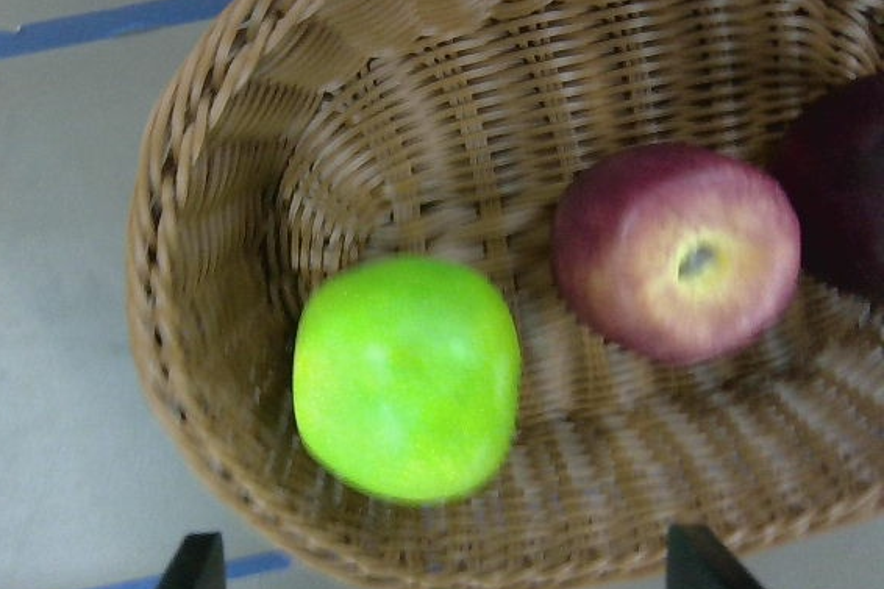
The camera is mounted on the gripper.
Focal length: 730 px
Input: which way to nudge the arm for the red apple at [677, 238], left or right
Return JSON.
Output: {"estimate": "right"}
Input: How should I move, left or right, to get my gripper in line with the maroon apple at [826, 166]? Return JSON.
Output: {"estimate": "right"}
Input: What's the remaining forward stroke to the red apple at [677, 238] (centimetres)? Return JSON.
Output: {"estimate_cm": 7.0}
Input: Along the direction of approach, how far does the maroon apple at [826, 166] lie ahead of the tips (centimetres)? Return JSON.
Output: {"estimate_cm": 9.8}
